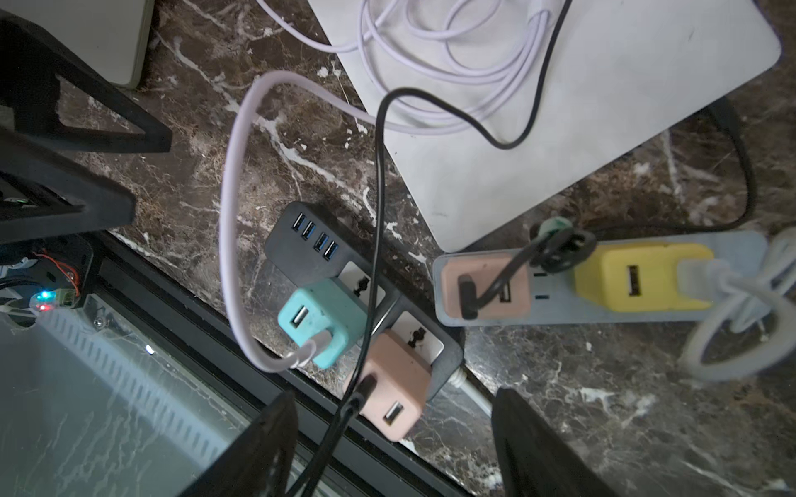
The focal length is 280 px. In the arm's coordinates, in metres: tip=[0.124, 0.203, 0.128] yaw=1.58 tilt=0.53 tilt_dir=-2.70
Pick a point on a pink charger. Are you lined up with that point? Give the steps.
Pink charger: pixel (396, 383)
Where the gripper would land: (431, 331)
Error right in the picture ≈ -0.012 m
Error up in the picture ≈ -0.013 m
Picture right, in the arm's axes = (cos(yaw), sin(yaw)) = (cos(1.58), sin(1.58)) = (-0.009, 1.000)
Picture up, in the arm's axes = (-sin(yaw), cos(yaw)) = (-1.000, -0.009)
Move = error right × picture right + error up × picture up = -0.012 × (-0.009, 1.000) + (-0.013) × (-1.000, -0.009) = (0.013, -0.012) m
Goal = tip + move = (0.124, 0.203) + (0.013, -0.012) = (0.137, 0.191) m
Length of the move = √(0.013² + (-0.012)²) = 0.018 m
Lined up (within 0.02 m)? 0.018 < 0.02, so yes
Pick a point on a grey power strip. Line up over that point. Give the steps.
Grey power strip: pixel (556, 301)
Where the gripper would land: (431, 331)
Error right in the picture ≈ 0.074 m
Error up in the picture ≈ 0.022 m
Picture right, in the arm's axes = (cos(yaw), sin(yaw)) = (cos(1.58), sin(1.58)) = (-0.009, 1.000)
Picture up, in the arm's axes = (-sin(yaw), cos(yaw)) = (-1.000, -0.009)
Move = error right × picture right + error up × picture up = 0.074 × (-0.009, 1.000) + 0.022 × (-1.000, -0.009) = (-0.023, 0.074) m
Goal = tip + move = (0.124, 0.203) + (-0.023, 0.074) = (0.101, 0.277) m
Length of the move = √((-0.023)² + 0.074²) = 0.077 m
Lined up before moving (within 0.02 m)? 0.077 ≥ 0.02, so no
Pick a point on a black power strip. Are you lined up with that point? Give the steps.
Black power strip: pixel (309, 245)
Where the gripper would land: (431, 331)
Error right in the picture ≈ -0.088 m
Error up in the picture ≈ 0.053 m
Picture right, in the arm's axes = (cos(yaw), sin(yaw)) = (cos(1.58), sin(1.58)) = (-0.009, 1.000)
Picture up, in the arm's axes = (-sin(yaw), cos(yaw)) = (-1.000, -0.009)
Move = error right × picture right + error up × picture up = -0.088 × (-0.009, 1.000) + 0.053 × (-1.000, -0.009) = (-0.052, -0.088) m
Goal = tip + move = (0.124, 0.203) + (-0.052, -0.088) = (0.072, 0.115) m
Length of the move = √((-0.052)² + (-0.088)²) = 0.102 m
Lined up (within 0.02 m)? 0.102 ≥ 0.02, so no
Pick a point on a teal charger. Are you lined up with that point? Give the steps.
Teal charger: pixel (318, 318)
Where the gripper would land: (431, 331)
Error right in the picture ≈ -0.055 m
Error up in the picture ≈ 0.016 m
Picture right, in the arm's axes = (cos(yaw), sin(yaw)) = (cos(1.58), sin(1.58)) = (-0.009, 1.000)
Picture up, in the arm's axes = (-sin(yaw), cos(yaw)) = (-1.000, -0.009)
Move = error right × picture right + error up × picture up = -0.055 × (-0.009, 1.000) + 0.016 × (-1.000, -0.009) = (-0.016, -0.055) m
Goal = tip + move = (0.124, 0.203) + (-0.016, -0.055) = (0.108, 0.148) m
Length of the move = √((-0.016)² + (-0.055)²) = 0.057 m
Lined up (within 0.02 m)? 0.057 ≥ 0.02, so no
